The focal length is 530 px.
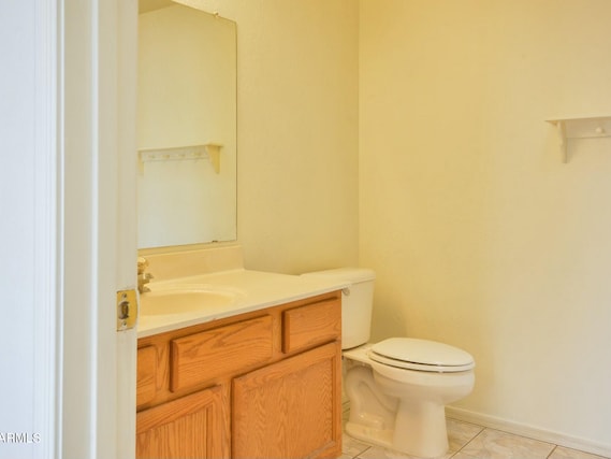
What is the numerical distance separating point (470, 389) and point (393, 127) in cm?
141

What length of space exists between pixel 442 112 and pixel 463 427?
5.16 feet

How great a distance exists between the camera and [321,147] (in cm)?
273

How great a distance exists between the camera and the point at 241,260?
226cm

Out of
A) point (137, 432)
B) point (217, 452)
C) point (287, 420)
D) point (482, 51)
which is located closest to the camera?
point (137, 432)

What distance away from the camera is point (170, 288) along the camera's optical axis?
187cm

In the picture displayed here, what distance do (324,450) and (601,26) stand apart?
6.92 ft

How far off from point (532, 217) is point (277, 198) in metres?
1.19

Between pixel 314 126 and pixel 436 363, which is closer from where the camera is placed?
pixel 436 363

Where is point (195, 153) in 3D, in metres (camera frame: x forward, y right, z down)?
(2.09, -0.43, -0.30)

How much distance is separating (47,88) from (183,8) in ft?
4.69

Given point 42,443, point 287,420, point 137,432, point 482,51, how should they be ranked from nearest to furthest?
point 42,443 < point 137,432 < point 287,420 < point 482,51

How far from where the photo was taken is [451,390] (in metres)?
2.19

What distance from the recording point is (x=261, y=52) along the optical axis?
236 cm

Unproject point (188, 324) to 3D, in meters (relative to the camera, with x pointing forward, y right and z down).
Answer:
(1.41, -0.31, 0.25)

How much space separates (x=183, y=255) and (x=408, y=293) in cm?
135

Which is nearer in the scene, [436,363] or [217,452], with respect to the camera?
[217,452]

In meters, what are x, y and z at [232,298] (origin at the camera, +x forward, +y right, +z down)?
(1.76, -0.24, 0.23)

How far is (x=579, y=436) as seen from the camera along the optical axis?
238cm

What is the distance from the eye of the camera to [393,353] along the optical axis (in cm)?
231

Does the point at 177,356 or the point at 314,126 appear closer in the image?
the point at 177,356

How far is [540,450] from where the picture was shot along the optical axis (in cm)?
236

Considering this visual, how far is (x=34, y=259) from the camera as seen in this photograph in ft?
2.52
